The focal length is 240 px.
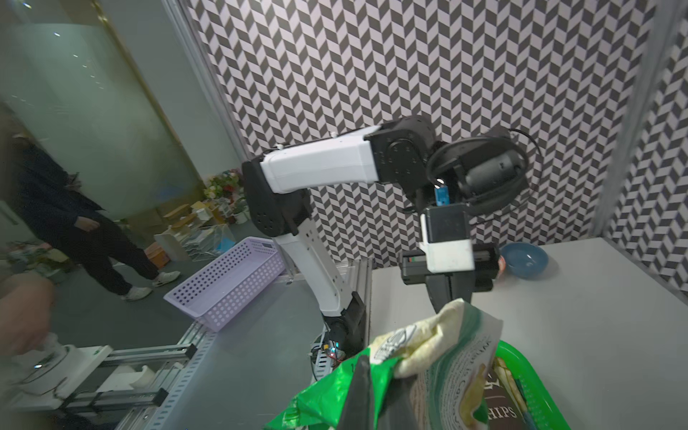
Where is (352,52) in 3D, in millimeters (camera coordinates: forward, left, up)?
(544, 20, 365)

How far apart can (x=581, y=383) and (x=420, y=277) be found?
434 millimetres

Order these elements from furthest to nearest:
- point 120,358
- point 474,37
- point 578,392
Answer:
point 120,358, point 474,37, point 578,392

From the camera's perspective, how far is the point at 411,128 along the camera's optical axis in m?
0.276

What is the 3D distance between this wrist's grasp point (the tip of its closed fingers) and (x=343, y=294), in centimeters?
42.2

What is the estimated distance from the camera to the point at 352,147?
298mm

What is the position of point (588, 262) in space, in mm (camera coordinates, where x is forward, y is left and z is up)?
(650, -614, -95)

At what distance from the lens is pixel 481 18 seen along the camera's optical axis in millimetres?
507

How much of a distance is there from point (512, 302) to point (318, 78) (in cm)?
69.5

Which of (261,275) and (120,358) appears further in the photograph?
(261,275)

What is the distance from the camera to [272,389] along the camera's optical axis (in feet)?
1.775

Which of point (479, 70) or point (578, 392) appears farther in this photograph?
point (479, 70)

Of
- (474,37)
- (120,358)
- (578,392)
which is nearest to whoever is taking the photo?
(578,392)

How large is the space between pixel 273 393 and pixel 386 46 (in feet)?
2.512

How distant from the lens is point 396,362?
8.2cm

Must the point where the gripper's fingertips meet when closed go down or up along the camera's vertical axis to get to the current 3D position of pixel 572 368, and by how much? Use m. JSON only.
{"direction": "down", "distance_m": 0.206}

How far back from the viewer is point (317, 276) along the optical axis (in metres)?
0.464

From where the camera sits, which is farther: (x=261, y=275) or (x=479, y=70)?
(x=261, y=275)

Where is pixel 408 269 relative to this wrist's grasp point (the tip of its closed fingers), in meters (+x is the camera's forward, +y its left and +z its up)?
(0.169, -0.051, 0.005)

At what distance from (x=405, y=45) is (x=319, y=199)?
42.2 cm

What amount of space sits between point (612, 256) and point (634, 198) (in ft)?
0.500

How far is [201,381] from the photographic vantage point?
589 millimetres

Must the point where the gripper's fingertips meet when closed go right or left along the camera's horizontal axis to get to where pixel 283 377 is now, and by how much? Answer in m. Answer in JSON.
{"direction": "left", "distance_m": 0.182}

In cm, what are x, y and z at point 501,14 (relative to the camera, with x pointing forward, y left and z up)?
(50.2, -29.2, 41.1)

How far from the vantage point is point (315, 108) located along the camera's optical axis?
0.603m

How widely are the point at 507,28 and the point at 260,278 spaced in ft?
2.999

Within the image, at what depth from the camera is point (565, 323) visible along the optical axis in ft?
1.735
